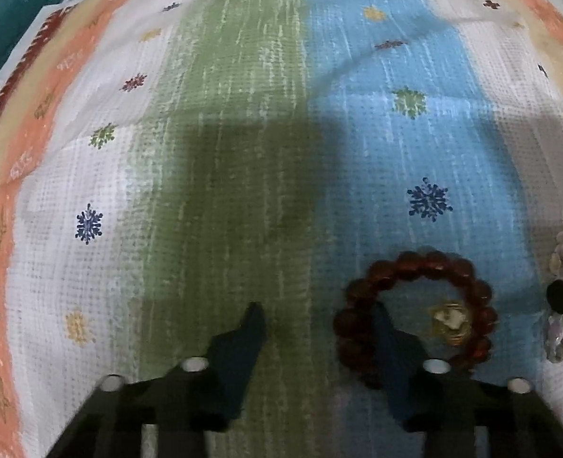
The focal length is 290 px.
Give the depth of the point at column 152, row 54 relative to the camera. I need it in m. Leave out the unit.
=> 0.189
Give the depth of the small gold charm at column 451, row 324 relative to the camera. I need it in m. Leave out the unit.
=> 0.108
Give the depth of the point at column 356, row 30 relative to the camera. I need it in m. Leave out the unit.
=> 0.172
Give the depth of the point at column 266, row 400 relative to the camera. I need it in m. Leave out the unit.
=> 0.105
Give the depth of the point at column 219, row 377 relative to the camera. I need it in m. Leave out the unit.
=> 0.077
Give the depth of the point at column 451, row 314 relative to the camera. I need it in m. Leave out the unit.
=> 0.109
